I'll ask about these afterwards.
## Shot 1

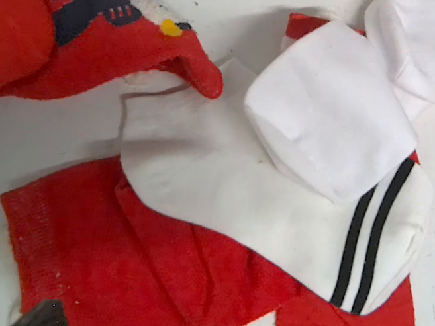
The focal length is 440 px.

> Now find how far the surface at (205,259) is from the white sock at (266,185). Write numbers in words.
Forty-three millimetres.
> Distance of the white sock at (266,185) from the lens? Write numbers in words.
Two hundred thirty-three millimetres.
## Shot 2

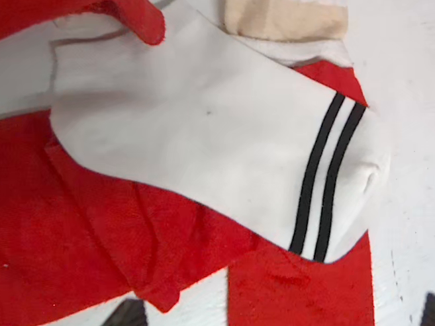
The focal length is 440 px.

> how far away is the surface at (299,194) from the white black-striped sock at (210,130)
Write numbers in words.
Fifty-one millimetres.
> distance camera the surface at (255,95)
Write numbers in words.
Two hundred twenty-one millimetres.
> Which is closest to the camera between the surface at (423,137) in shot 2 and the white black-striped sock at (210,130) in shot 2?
The white black-striped sock at (210,130) in shot 2.
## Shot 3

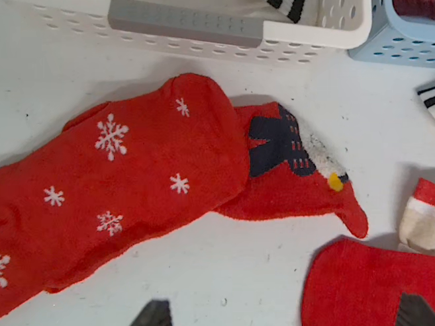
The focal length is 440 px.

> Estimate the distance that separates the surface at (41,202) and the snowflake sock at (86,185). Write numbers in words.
Twenty-five millimetres.
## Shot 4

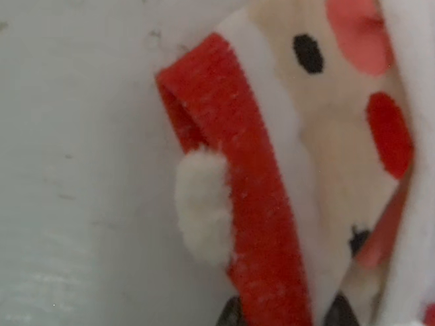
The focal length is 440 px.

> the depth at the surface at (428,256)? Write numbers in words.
Eighty-nine millimetres.
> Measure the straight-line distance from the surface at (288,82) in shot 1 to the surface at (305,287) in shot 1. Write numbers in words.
Ninety-eight millimetres.
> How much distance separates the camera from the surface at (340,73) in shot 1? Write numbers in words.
Two hundred twenty millimetres.
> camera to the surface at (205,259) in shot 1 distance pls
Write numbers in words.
Two hundred twenty-six millimetres.
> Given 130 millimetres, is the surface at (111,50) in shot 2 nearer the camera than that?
No.
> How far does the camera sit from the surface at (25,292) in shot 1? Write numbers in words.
Two hundred fifteen millimetres.
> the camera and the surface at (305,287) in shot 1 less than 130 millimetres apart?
No.
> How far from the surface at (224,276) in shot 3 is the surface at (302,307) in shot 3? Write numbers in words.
Fifty-four millimetres.
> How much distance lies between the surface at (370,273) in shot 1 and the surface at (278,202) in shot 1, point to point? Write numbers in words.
Fifty-five millimetres.
